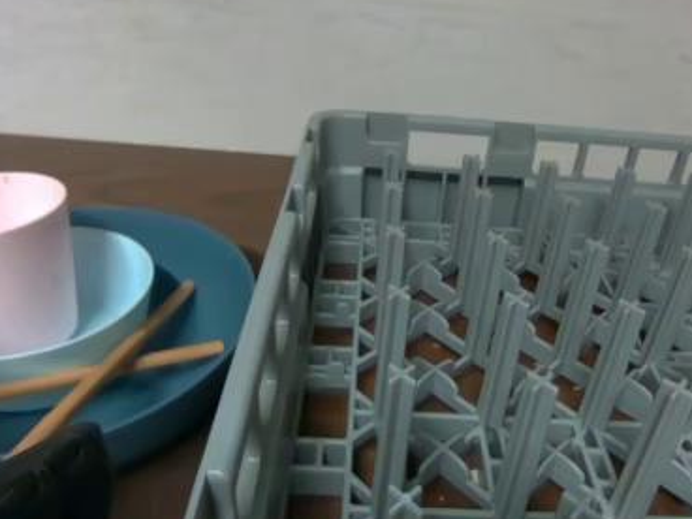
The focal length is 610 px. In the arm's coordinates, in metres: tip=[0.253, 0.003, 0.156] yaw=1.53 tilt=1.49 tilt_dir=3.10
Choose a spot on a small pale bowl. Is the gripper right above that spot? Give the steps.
Small pale bowl: at (113, 264)
Where the gripper would land: below the image
Error right in the image: about -0.163 m
Error up in the image: about 0.243 m
Image right, in the arm's axes = (cos(yaw), sin(yaw)) = (cos(1.53), sin(1.53)) = (0.041, 0.999)
Image up, in the arm's axes = (-sin(yaw), cos(yaw)) = (-0.999, 0.041)
Move = error right * image right + error up * image up = -0.163 * (0.041, 0.999) + 0.243 * (-0.999, 0.041) = (-0.249, -0.153) m
Goal = tip + move = (0.253, 0.003) + (-0.249, -0.153) = (0.004, -0.150) m
Distance to move = sqrt((-0.249)^2 + (-0.153)^2) = 0.292 m
Lined up (within 0.02 m)? 0.292 >= 0.02, so no
